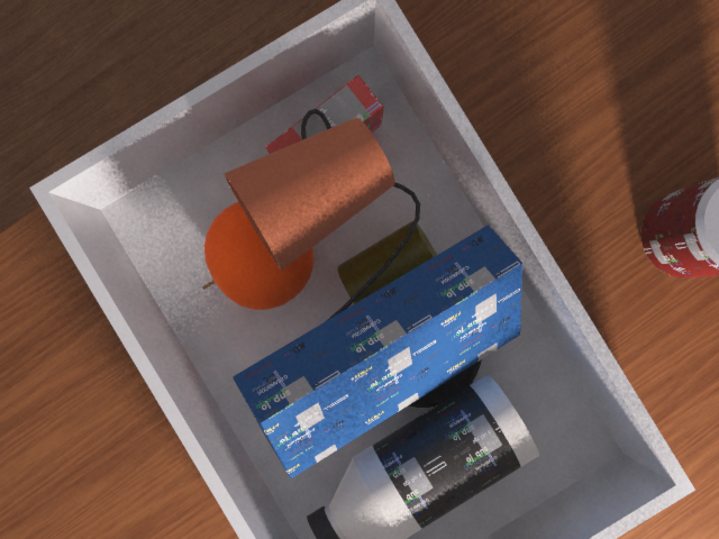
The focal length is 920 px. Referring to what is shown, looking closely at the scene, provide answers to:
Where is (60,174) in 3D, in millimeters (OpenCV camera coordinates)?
(-190, -60, 582)

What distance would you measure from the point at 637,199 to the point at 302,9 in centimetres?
92.7

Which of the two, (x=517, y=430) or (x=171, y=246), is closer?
(x=517, y=430)

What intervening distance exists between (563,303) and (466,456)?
119 mm

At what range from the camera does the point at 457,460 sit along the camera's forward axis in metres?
0.603

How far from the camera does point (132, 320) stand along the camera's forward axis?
59.6cm

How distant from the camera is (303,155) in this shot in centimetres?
56.5

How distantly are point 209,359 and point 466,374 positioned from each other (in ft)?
0.635

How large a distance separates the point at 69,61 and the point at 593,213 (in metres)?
1.067

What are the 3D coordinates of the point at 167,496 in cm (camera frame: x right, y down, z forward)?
(-14.5, 17.2, 69.6)

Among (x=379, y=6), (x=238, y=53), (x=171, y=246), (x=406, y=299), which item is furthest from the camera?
(x=238, y=53)

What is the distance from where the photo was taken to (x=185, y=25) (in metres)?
1.495

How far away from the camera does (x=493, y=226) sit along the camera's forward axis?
2.165 feet

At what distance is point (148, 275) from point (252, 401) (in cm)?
20.3

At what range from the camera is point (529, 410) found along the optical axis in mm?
694

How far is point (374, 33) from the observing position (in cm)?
66.7

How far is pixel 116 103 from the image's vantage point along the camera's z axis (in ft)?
4.894

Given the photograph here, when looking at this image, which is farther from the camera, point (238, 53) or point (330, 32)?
point (238, 53)

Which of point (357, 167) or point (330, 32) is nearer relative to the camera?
point (357, 167)

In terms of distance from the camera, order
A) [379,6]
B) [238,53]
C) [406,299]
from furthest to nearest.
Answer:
1. [238,53]
2. [379,6]
3. [406,299]

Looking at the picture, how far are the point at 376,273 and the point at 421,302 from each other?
0.065 m

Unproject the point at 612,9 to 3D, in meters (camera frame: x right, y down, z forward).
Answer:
(0.194, -0.200, 0.706)

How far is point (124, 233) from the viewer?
2.291 feet
